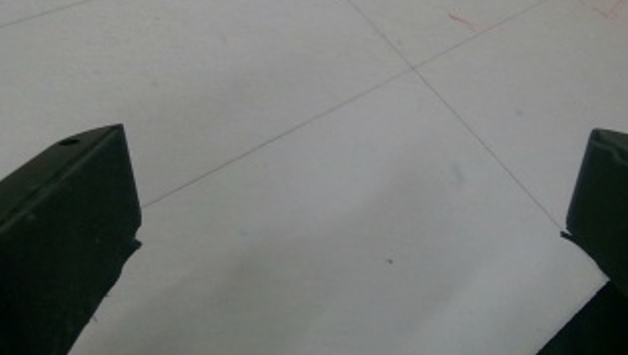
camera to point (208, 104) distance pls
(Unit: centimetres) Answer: 15.6 centimetres.
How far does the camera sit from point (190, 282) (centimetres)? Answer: 12.6 centimetres.
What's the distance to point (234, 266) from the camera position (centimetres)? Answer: 13.0 centimetres.
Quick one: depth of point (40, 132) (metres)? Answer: 0.141 metres.
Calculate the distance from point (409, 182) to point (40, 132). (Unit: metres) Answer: 0.124 metres.
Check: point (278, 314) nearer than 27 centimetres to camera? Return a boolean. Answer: True
